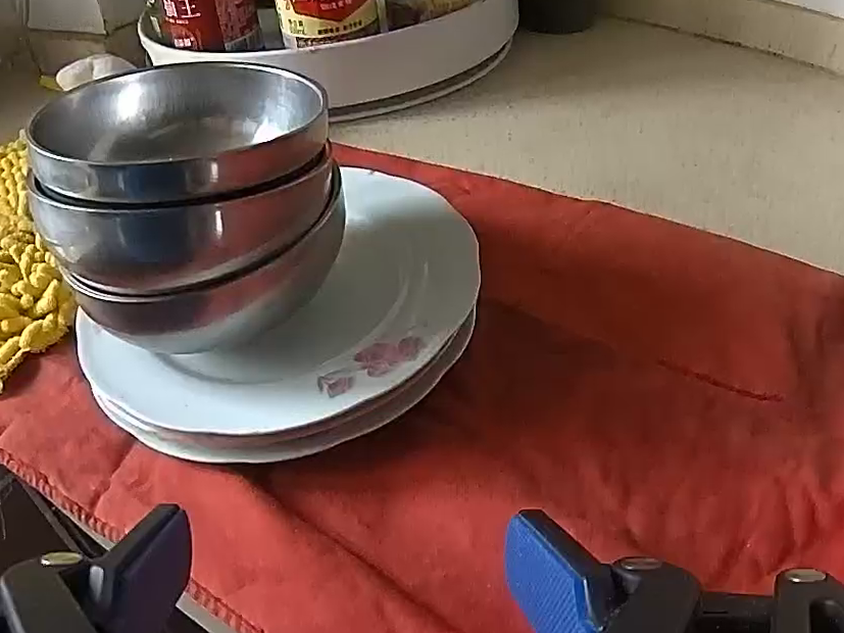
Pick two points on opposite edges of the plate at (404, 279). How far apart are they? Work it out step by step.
Real size ≈ 16.3 cm
Edge pixels: (123, 411), (467, 225)
Size in the image = √((467 - 123)² + (411 - 225)²) = 391 px
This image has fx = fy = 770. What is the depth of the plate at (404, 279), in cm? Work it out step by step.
Distance = focal length · real size / size in the image = 770 · 16.3 / 391 = 32.1 cm
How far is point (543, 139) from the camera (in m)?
0.43
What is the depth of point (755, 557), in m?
0.22
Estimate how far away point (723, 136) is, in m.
0.41
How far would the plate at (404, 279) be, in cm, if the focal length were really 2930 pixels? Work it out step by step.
Distance = focal length · real size / size in the image = 2930 · 16.3 / 391 = 122.1 cm
